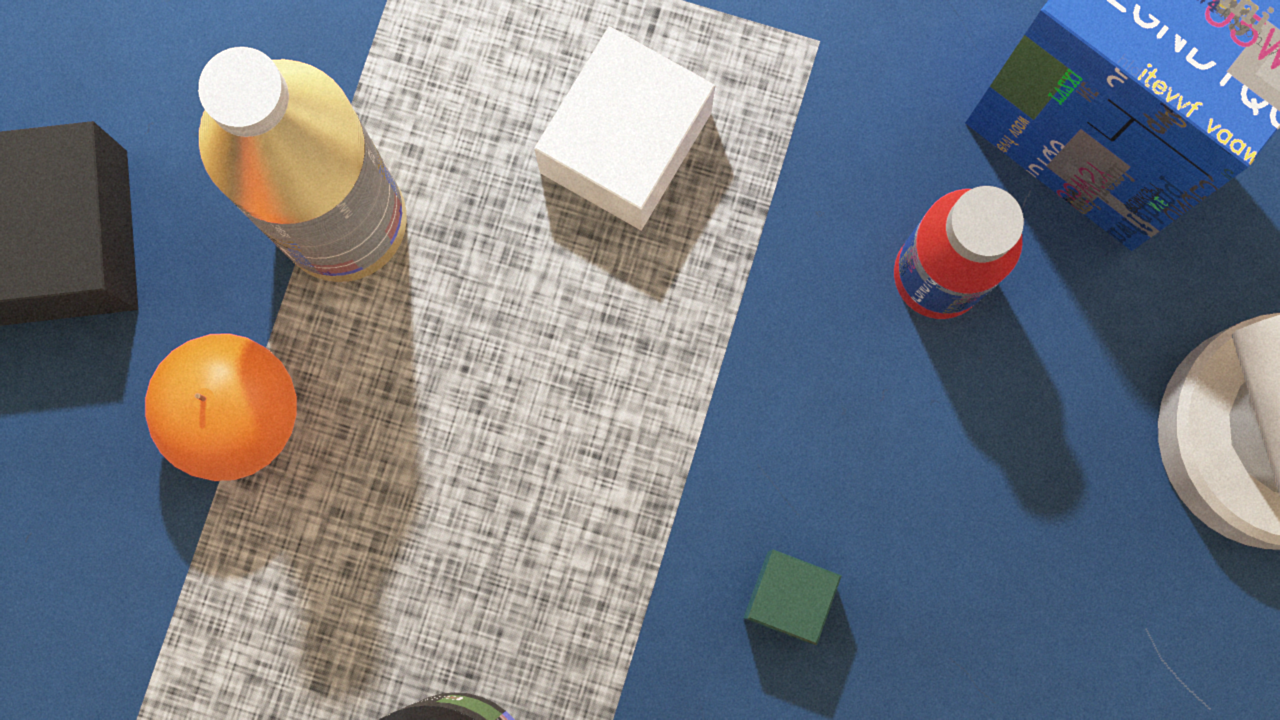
From where this photo was taken, how far away is the cube at (792, 597), in cm? Answer in a sentence.

In this image, the depth of the cube at (792, 597) is roughly 72.5 centimeters.

Roughly how far is the bottle at (959, 251) from the cube at (792, 597) in the actual scene, in cm? Answer in a sentence.

The bottle at (959, 251) and the cube at (792, 597) are 17.2 centimeters apart.

What's the distance from my viewpoint to the box at (1137, 104), in cm? Answer in a sentence.

Relative to the camera, the box at (1137, 104) sits at a depth of 65.2 centimeters.

